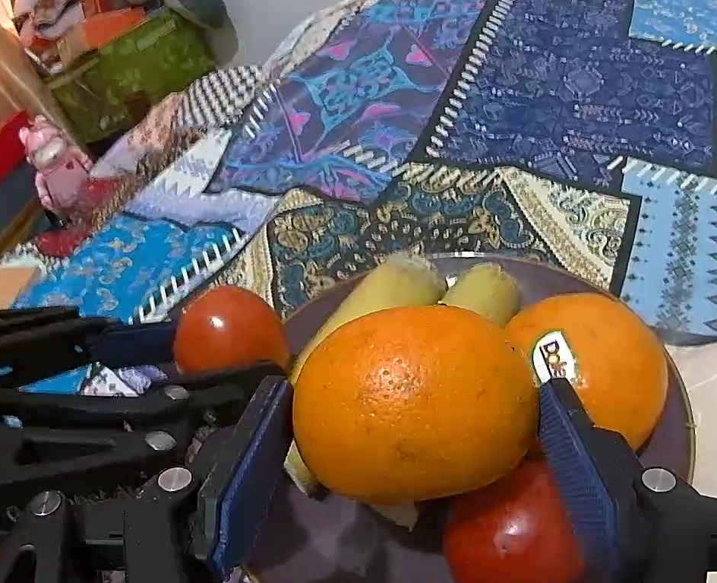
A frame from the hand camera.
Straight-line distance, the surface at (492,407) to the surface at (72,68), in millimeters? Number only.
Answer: 1581
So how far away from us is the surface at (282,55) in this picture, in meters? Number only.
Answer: 0.583
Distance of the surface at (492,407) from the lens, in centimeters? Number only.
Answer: 10.0
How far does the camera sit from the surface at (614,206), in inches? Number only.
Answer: 9.5
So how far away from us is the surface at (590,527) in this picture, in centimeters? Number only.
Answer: 7.1
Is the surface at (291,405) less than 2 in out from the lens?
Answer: No.
